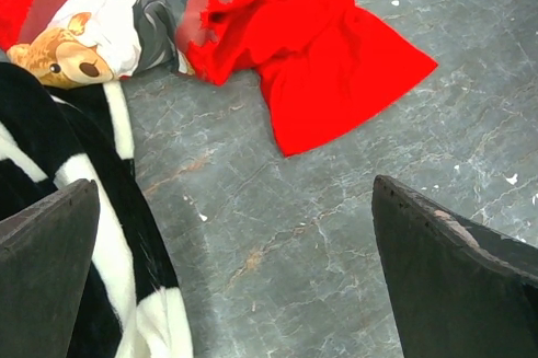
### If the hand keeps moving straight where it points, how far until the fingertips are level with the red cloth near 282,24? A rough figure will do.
268 mm

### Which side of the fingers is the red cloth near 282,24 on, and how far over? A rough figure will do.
42 mm right

